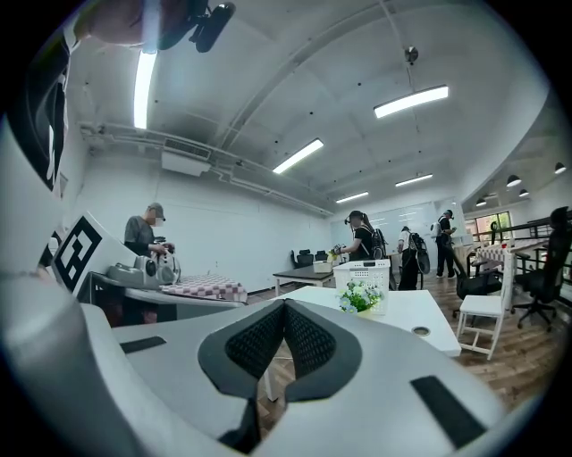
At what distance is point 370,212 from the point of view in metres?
5.016

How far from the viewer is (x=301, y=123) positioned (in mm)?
2411

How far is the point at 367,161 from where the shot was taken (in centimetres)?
371.5

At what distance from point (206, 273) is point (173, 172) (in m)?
2.423

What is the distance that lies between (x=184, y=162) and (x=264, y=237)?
8.806ft

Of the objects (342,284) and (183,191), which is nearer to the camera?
(342,284)

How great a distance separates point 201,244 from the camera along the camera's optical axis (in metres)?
2.665

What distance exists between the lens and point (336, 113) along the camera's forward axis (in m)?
2.145

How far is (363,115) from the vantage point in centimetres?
211.2

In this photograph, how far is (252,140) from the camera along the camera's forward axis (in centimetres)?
274.7

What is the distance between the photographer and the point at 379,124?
89.30 inches

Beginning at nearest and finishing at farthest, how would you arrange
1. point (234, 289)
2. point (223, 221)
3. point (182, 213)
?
1. point (234, 289)
2. point (182, 213)
3. point (223, 221)

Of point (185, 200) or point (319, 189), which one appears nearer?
point (185, 200)

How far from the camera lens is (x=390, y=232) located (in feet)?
14.420

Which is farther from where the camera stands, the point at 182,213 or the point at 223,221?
the point at 223,221

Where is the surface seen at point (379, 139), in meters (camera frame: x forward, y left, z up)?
(2.751, -2.451, 2.452)

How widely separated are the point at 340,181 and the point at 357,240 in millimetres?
4115

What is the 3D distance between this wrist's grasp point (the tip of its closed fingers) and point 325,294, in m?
0.885

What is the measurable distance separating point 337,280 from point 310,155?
3840 millimetres

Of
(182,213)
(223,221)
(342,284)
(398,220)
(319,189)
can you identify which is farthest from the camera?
(319,189)

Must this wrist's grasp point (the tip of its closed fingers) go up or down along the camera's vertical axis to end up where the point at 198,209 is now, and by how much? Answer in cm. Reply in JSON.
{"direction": "up", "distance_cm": 56.1}

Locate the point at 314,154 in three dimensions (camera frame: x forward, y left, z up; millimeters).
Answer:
(3504, -768, 2199)

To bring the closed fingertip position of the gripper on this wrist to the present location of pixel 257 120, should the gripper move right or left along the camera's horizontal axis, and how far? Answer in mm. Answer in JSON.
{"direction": "left", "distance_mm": 585}

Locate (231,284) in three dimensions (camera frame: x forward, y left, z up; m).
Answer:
(1.295, 0.588, -0.553)

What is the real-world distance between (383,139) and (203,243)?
5.217 metres

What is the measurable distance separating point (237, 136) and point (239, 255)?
2692 mm

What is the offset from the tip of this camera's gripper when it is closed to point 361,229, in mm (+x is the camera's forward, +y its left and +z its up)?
(1516, -973, 76)
